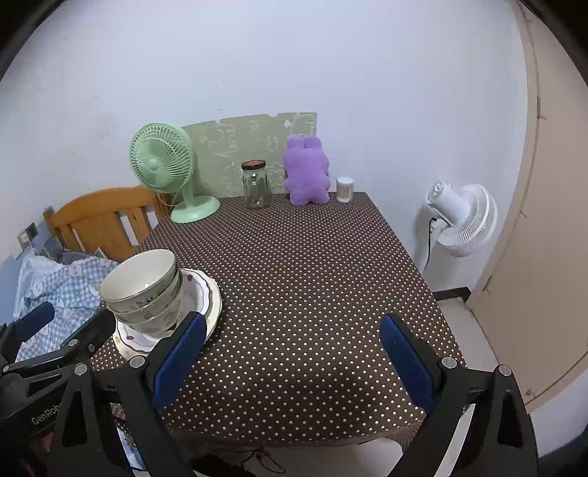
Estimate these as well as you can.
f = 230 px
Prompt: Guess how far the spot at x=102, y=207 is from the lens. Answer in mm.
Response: approximately 721 millimeters

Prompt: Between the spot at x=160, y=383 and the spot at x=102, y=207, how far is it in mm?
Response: approximately 1052 millimeters

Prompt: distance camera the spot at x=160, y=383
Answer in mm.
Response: approximately 61 millimeters

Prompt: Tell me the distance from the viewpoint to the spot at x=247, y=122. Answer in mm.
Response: approximately 636 millimeters

